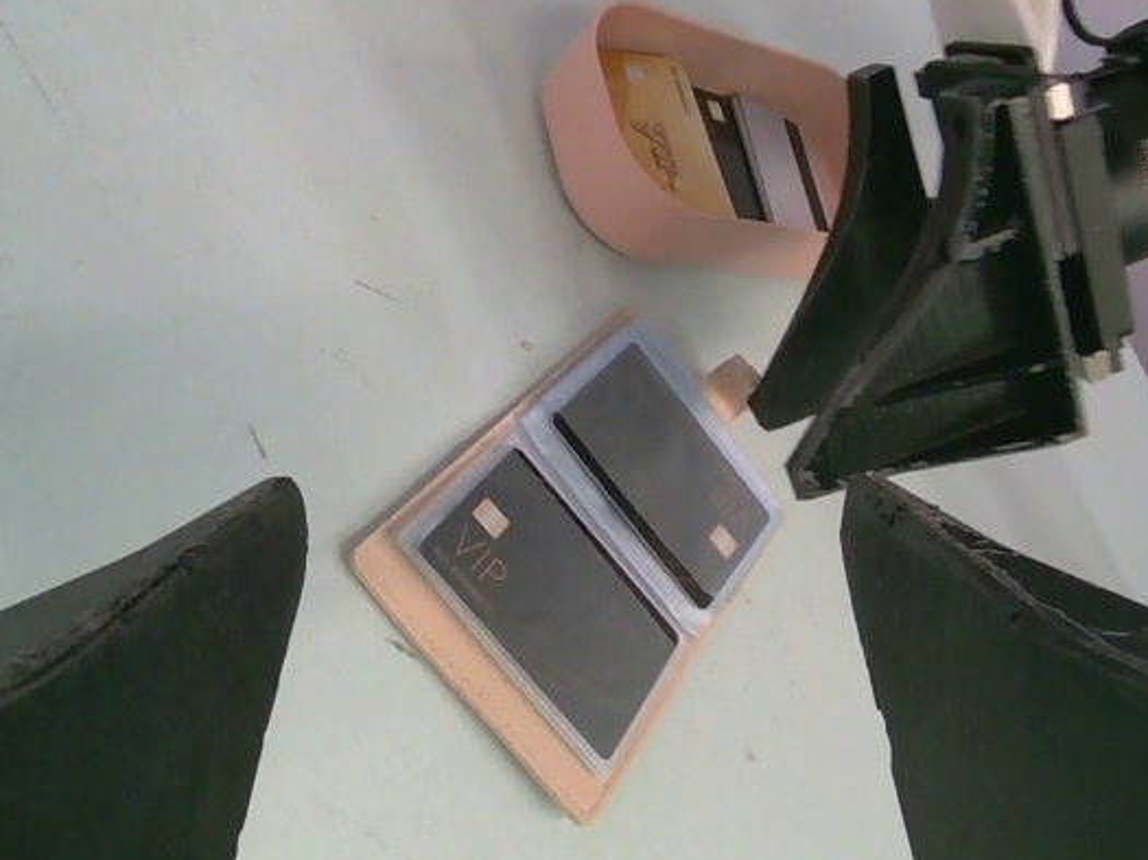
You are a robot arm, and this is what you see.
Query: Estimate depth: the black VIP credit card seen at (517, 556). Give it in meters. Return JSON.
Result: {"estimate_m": 0.286}
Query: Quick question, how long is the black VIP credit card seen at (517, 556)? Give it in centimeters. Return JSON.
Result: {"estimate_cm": 8.5}
